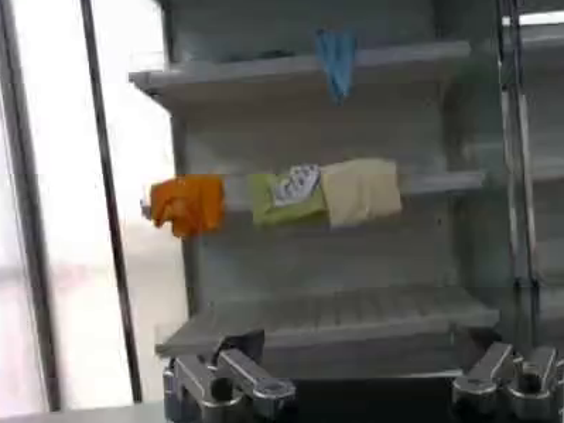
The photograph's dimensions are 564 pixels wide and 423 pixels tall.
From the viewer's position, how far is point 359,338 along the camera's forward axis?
3.826 ft

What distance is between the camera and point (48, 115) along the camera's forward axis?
76.71 inches

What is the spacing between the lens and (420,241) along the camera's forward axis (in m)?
1.508

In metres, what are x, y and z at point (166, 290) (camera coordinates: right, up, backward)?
(-0.431, -0.301, -1.832)

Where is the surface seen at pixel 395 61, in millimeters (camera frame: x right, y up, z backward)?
(296, 390, -1213)

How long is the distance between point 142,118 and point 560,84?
4.834 feet

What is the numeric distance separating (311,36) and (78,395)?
1.632m

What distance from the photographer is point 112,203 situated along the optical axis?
45.80 inches

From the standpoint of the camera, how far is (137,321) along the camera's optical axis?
73.19 inches

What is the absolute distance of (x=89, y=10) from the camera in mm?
1169

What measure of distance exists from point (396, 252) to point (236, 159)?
0.620m

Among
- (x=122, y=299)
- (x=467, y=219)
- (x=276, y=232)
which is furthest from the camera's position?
(x=276, y=232)

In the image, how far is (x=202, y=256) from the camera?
5.293 feet

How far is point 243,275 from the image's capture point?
159.5 centimetres

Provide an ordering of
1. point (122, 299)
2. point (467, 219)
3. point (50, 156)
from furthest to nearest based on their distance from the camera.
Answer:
1. point (50, 156)
2. point (467, 219)
3. point (122, 299)

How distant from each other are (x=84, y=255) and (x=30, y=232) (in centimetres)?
22.6

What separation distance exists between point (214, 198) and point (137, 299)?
2.699 feet

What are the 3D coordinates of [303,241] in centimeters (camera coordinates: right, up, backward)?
(7.4, -10.0, -156.4)

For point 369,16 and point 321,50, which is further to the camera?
point 369,16

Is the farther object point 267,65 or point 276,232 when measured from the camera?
point 276,232

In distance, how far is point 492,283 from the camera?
1.183m

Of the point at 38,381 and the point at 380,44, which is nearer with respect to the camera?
the point at 380,44

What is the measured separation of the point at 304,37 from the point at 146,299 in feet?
3.664
